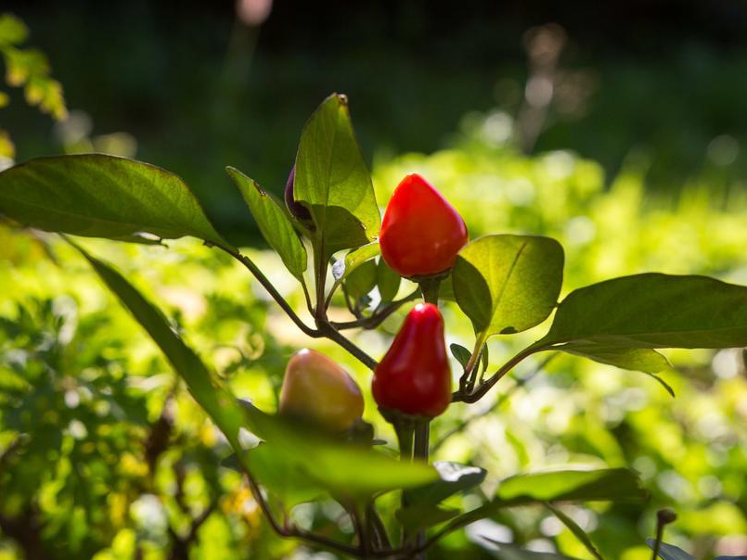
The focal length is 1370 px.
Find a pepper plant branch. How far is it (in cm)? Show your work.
Pixel: (296, 319)
Endpoints: (218, 245), (374, 366)
Apparent span = sqrt((374 - 218)^2 + (366 - 245)^2) = 197 px
Actual span ≈ 4.5 cm
Depth = focal length * actual span / apparent span = 1370 * 4.5 / 197 = 31.3 cm
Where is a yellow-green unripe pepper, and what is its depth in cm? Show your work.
Pixel: (320, 393)
Endpoints: (287, 364), (354, 421)
Apparent span = sqrt((354 - 287)^2 + (421 - 364)^2) = 88 px
Actual span ≈ 1.9 cm
Depth = focal length * actual span / apparent span = 1370 * 1.9 / 88 = 29.6 cm
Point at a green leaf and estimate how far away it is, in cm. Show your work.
Pixel: (272, 430)
Endpoints: (82, 250), (415, 487)
Apparent span = sqrt((415 - 82)^2 + (487 - 250)^2) = 409 px
Actual span ≈ 7.2 cm
Depth = focal length * actual span / apparent span = 1370 * 7.2 / 409 = 24.1 cm
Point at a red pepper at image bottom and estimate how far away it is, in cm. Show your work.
Pixel: (416, 366)
Endpoints: (406, 413), (428, 304)
Apparent span = sqrt((428 - 406)^2 + (413 - 304)^2) = 111 px
Actual span ≈ 2.4 cm
Depth = focal length * actual span / apparent span = 1370 * 2.4 / 111 = 29.6 cm
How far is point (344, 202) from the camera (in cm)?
30.5
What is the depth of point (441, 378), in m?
0.289
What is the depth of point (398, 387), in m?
0.288
